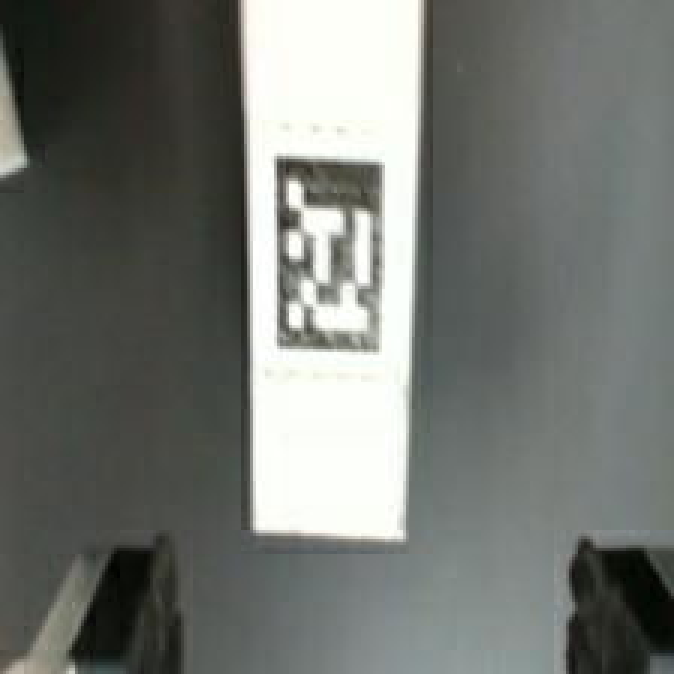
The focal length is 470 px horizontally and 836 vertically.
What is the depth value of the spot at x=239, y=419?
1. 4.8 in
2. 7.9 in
1
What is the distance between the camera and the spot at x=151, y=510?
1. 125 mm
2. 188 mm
1
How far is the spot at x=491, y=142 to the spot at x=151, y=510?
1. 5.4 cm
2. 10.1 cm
2
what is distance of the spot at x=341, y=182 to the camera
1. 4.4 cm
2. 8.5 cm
2
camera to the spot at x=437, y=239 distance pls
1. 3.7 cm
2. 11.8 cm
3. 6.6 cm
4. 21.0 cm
2
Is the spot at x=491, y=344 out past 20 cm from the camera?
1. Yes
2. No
2
